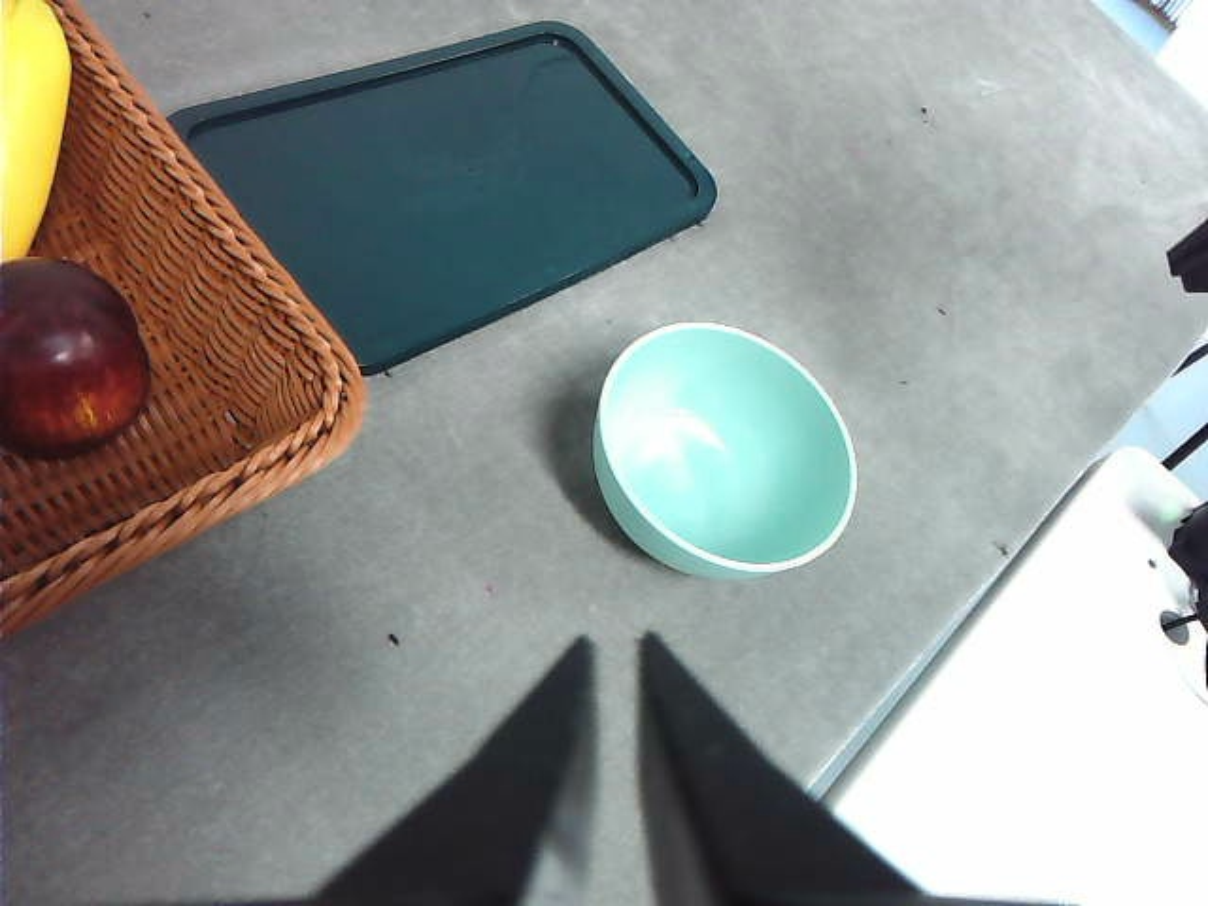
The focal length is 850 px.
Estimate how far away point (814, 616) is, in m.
0.405
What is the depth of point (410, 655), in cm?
33.4
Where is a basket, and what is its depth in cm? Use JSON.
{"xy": [257, 387], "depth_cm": 33.4}
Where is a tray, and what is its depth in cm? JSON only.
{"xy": [435, 189], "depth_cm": 44.6}
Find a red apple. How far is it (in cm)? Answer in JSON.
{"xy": [72, 357], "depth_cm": 27.8}
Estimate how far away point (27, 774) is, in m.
0.275
